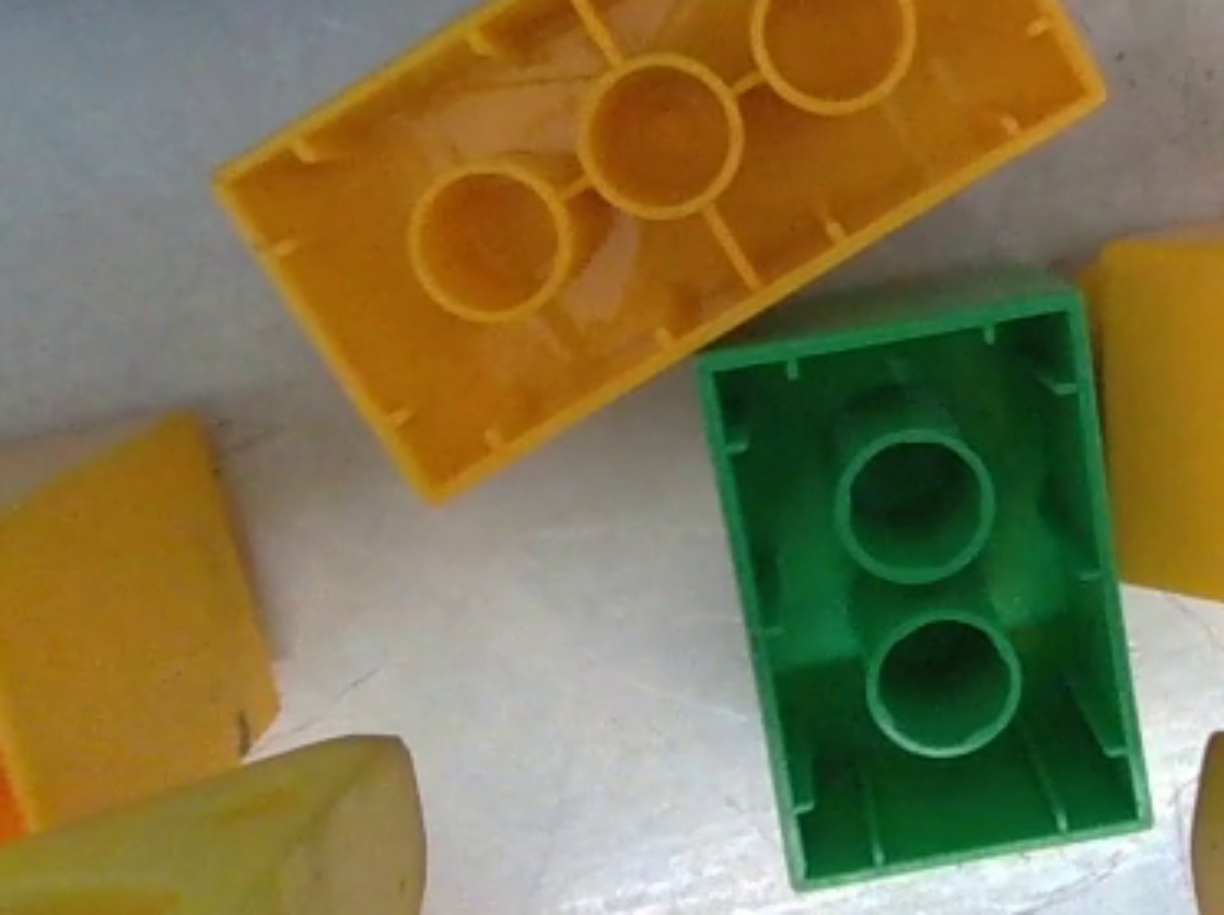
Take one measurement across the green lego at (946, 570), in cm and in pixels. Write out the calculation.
Real size ≈ 3.1 cm
Endpoints: (745, 606), (1110, 541)
Size in the image = √((1110 - 745)² + (606 - 541)²) = 371 px
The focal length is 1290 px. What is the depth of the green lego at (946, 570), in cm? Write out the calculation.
Distance = focal length × real size / size in the image = 1290 × 3.1 / 371 = 10.8 cm
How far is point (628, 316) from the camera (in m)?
0.109
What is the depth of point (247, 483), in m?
0.126
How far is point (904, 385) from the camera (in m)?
0.113
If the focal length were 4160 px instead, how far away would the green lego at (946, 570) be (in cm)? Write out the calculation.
Distance = focal length × real size / size in the image = 4160 × 3.1 / 371 = 34.8 cm
